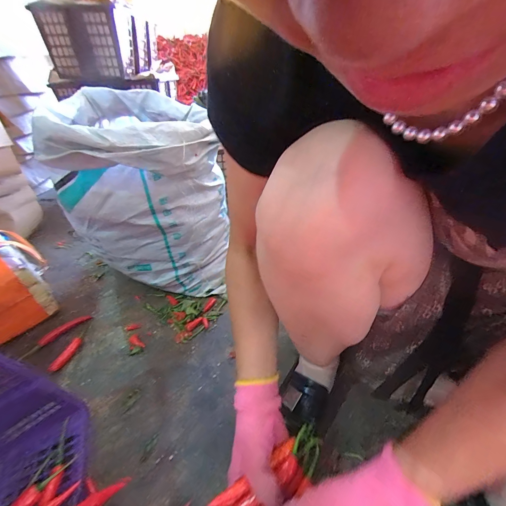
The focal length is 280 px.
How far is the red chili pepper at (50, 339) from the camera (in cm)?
62.8
